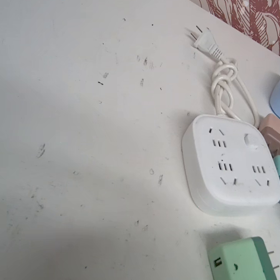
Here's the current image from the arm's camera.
Which one is closer up, the light-green USB adapter at x=237, y=269 or the surface at x=109, y=53? Reply in plain English.

The light-green USB adapter at x=237, y=269 is in front.

Which one is closer up, the surface at x=227, y=221 or the surface at x=268, y=30? Reply in plain English.

The surface at x=227, y=221 is in front.

Which one is closer up, the surface at x=11, y=109 or the surface at x=130, y=95? Reply in plain English.

The surface at x=11, y=109 is in front.

Which one is closer up, the surface at x=93, y=37 or the surface at x=234, y=158? Reply in plain English.

The surface at x=234, y=158 is in front.

Between the surface at x=109, y=53 and the light-green USB adapter at x=237, y=269, what's the distance? Reply in plain English.

I get 0.251 m.

How far is the surface at x=93, y=37 from the surface at x=130, y=95? Reply in plain English.

It comes to 0.085 m.

